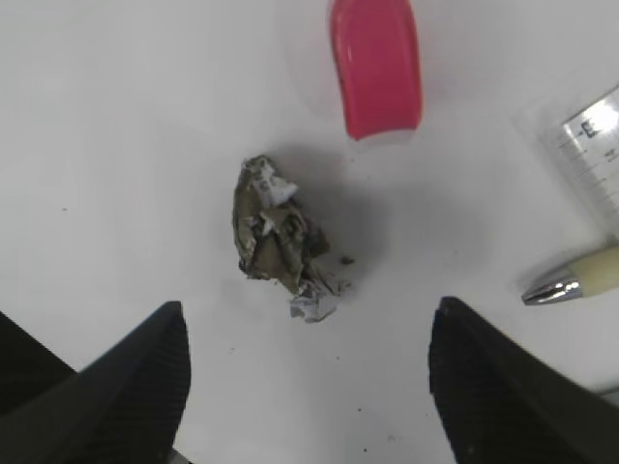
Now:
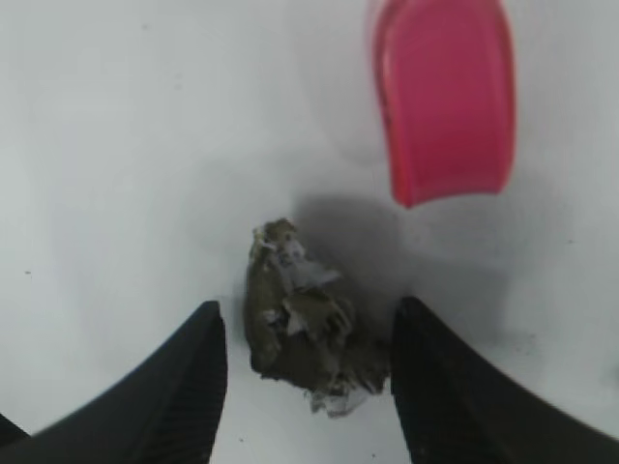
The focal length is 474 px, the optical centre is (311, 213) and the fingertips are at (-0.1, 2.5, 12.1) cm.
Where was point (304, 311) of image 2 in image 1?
[272, 216]
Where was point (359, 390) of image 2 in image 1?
[327, 295]
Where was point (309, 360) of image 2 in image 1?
[282, 260]
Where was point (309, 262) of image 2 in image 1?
[276, 178]
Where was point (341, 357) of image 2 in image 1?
[302, 252]
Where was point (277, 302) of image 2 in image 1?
[256, 212]
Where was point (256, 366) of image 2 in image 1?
[243, 267]
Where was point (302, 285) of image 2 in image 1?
[275, 203]
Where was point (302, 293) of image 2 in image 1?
[274, 207]
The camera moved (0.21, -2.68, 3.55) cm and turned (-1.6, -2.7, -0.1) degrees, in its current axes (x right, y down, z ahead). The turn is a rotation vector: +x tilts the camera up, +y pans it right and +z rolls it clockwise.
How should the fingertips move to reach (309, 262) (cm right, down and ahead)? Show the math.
In image 1: (276, 178)
Lens distortion: small
Corrected for the turn = (276, 178) rotated by (1.6, 2.7, 0.1) degrees = (298, 165)
Parallax in y = 165 - 262 = -97 px
Pixels from centre = 165 - 213 = -48 px
Depth = (focal length * move down - pixels from centre * move ahead) / parallax = (474 * (-2.68) - (-48) * 3.55) / (-97) = (-1270.32 - (-170.4)) / (-97) = -1099.92 / (-97) = 11.3 cm
Right of the camera = (x - centre x) * depth / focal length = (309 - 311) * 11.3 / 474 = 0.0 cm
Down from the camera = (y - centre y) * depth / focal length = (262 - 213) * 11.3 / 474 = 1.2 cm
From the fingertips = (right, down, depth) - fingertips = (0.0, 1.2, 11.3) - (-0.1, 2.5, 12.1) = (0.1, -1.3, -0.8) cm
Would the fingertips close on that exact spot? maybe
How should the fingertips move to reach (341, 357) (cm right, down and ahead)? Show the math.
In image 1: (302, 252)
Lens distortion: small
Corrected for the turn = (302, 252) rotated by (1.6, 2.7, 0.1) degrees = (324, 239)
Parallax in y = 239 - 357 = -118 px
Pixels from centre = 239 - 213 = 26 px
Depth = (focal length * move down - pixels from centre * move ahead) / parallax = (474 * (-2.68) - 26 * 3.55) / (-118) = (-1270.32 - 92.3) / (-118) = -1362.62 / (-118) = 11.5 cm
Right of the camera = (x - centre x) * depth / focal length = (341 - 311) * 11.5 / 474 = 0.7 cm
Down from the camera = (y - centre y) * depth / focal length = (357 - 213) * 11.5 / 474 = 3.5 cm
From the fingertips = (right, down, depth) - fingertips = (0.7, 3.5, 11.5) - (-0.1, 2.5, 12.1) = (0.8, 1.0, -0.6) cm
Would the fingertips close on that exact spot? yes
